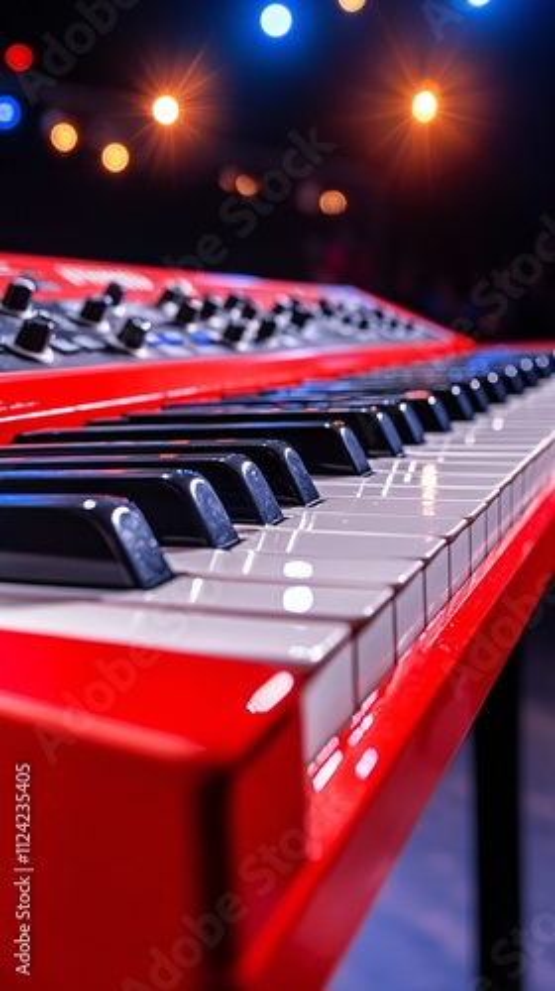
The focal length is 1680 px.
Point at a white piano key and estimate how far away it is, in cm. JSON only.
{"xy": [290, 605], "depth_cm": 29.5}
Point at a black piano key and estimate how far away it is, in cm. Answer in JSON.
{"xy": [300, 437], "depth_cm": 44.7}
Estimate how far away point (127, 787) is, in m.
0.24
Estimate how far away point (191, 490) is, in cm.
33.8
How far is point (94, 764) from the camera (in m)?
0.24
